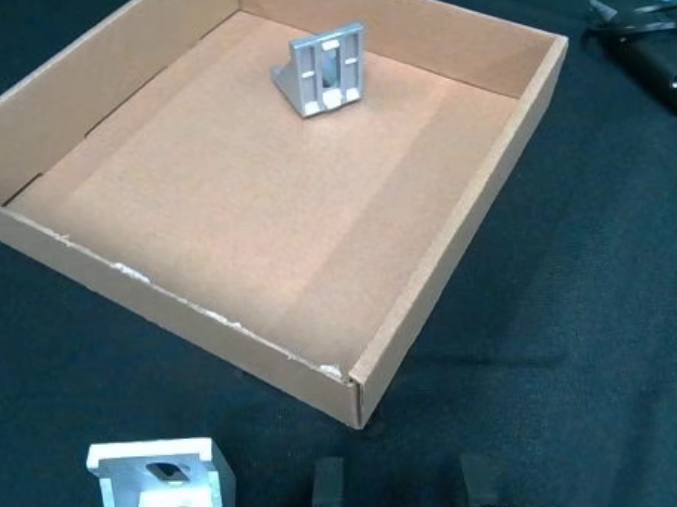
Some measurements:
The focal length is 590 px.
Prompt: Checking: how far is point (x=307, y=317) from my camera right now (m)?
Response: 0.232 metres.

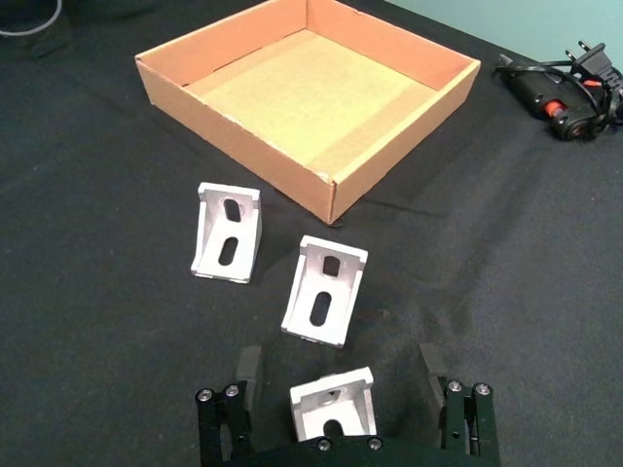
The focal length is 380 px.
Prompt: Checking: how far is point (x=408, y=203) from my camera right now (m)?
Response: 0.277 metres.

